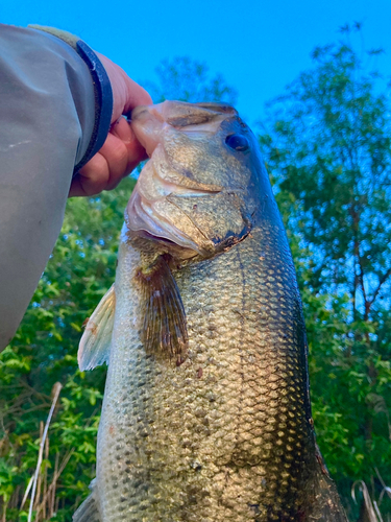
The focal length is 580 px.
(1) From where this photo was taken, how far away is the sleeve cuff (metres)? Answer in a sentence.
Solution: Seen from the camera, the sleeve cuff lies at a depth of 0.453 m.
